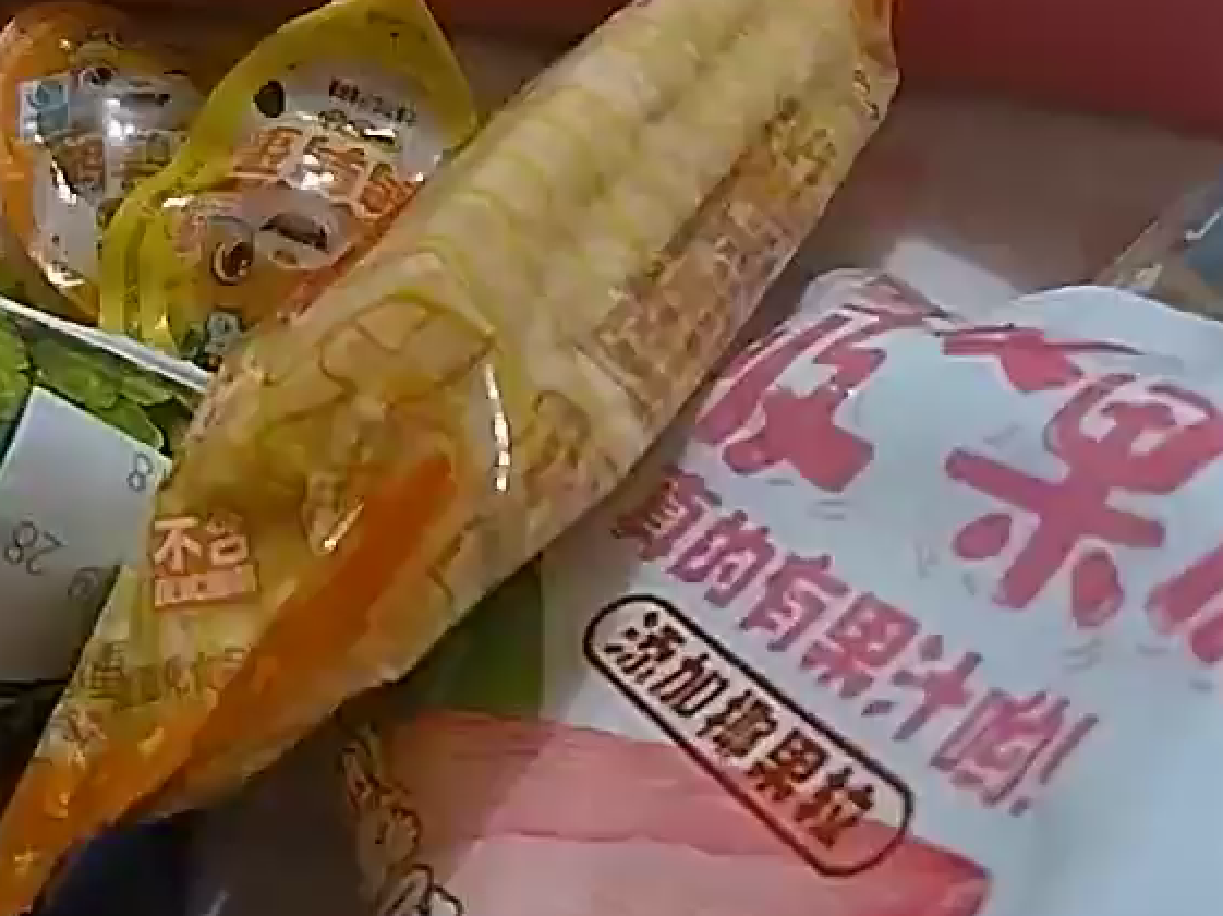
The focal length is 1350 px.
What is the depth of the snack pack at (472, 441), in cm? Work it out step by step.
Physical size: about 1.8 cm
Edges: (330, 284), (555, 533)
Apparent size = sqrt((555 - 330)^2 + (533 - 284)^2) = 336 px
Distance = focal length * physical size / apparent size = 1350 * 1.8 / 336 = 7.2 cm
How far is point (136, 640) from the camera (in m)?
0.068
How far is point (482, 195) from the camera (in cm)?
7.8
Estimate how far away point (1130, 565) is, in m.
0.062
